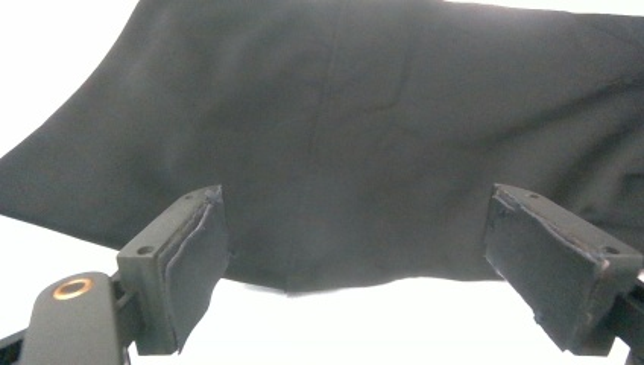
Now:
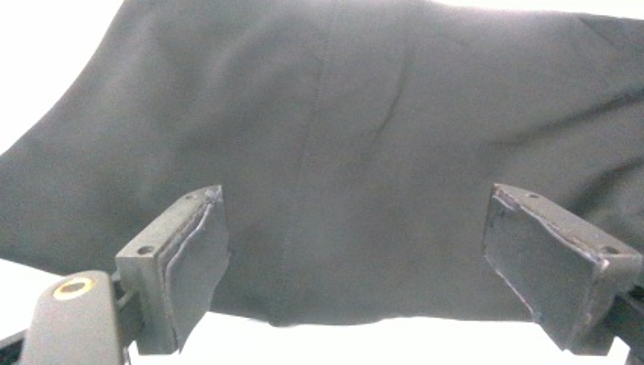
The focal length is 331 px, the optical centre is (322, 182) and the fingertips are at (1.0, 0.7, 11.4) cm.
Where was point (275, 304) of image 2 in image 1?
[287, 278]
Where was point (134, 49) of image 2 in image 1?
[154, 36]
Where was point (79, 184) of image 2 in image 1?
[102, 164]
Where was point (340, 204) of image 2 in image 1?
[347, 184]
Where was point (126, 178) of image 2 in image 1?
[147, 156]
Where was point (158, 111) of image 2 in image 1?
[179, 92]
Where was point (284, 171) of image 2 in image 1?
[296, 150]
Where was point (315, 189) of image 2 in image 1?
[323, 169]
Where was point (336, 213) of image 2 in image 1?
[343, 193]
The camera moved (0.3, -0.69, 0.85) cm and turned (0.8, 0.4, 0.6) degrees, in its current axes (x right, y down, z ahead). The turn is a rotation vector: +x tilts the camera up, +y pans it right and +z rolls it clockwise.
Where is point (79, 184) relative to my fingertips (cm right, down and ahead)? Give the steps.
Same point in image 1: (102, 164)
Lens distortion: small
Corrected for the turn = (102, 164) rotated by (-0.8, -0.4, -0.6) degrees = (99, 171)
Disparity in x = 99 - 79 = 20 px
Pixels from centre = 99 - 322 = -223 px
Depth = (focal length * move right - pixels from centre * move ahead) / disparity = (331 * 0.3 - (-223) * 0.85) / 20 = (99.3 - (-189.55)) / 20 = 288.85 / 20 = 14.4 cm
Right of the camera = (x - centre x) * depth / focal length = (79 - 322) * 14.4 / 331 = -10.6 cm
Down from the camera = (y - centre y) * depth / focal length = (184 - 182) * 14.4 / 331 = 0.1 cm
From the fingertips = (right, down, depth) - fingertips = (-10.6, 0.1, 14.4) - (1.0, 0.7, 11.4) = (-11.6, -0.6, 3.0) cm
Is that point where the fingertips would close? no
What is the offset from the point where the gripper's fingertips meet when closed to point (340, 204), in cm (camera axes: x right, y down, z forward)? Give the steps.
Same point in image 1: (347, 184)
Lens distortion: small
Corrected for the turn = (347, 184) rotated by (-0.8, -0.4, -0.6) degrees = (345, 188)
Disparity in y = 188 - 204 = -16 px
Pixels from centre = 188 - 182 = 6 px
Depth = (focal length * move down - pixels from centre * move ahead) / disparity = (331 * (-0.69) - 6 * 0.85) / (-16) = (-228.39 - 5.1) / (-16) = -233.49 / (-16) = 14.6 cm
Right of the camera = (x - centre x) * depth / focal length = (340 - 322) * 14.6 / 331 = 0.8 cm
Down from the camera = (y - centre y) * depth / focal length = (204 - 182) * 14.6 / 331 = 1.0 cm
From the fingertips = (right, down, depth) - fingertips = (0.8, 1.0, 14.6) - (1.0, 0.7, 11.4) = (-0.2, 0.3, 3.2) cm
Is that point where the fingertips would close? no
